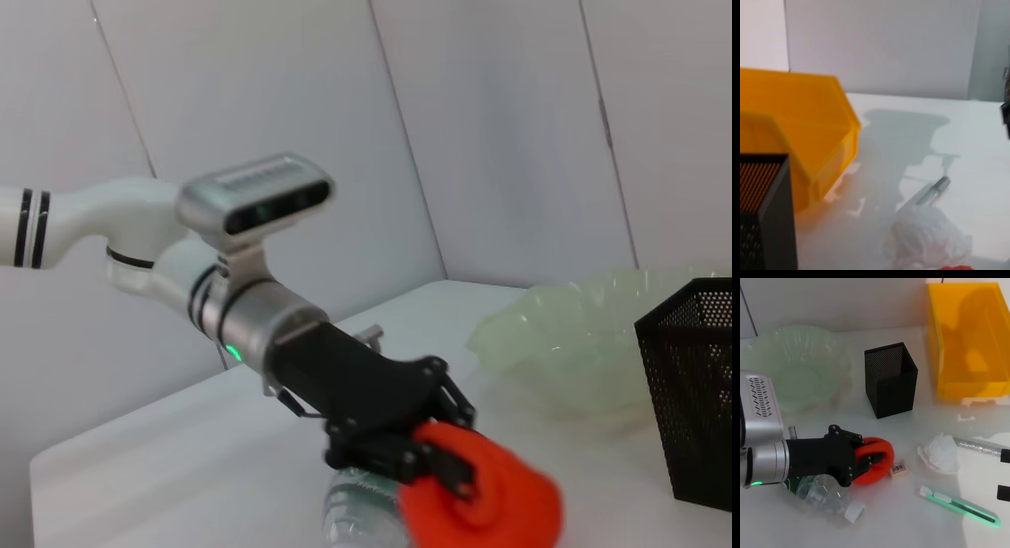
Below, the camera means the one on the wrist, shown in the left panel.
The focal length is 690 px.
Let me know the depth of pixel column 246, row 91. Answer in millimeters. 914
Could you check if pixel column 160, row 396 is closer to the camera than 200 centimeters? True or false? True
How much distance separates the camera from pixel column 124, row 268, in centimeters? 52.2
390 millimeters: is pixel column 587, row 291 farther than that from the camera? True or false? True
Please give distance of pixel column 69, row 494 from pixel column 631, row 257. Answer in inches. 23.5
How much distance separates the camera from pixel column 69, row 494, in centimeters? 66.1
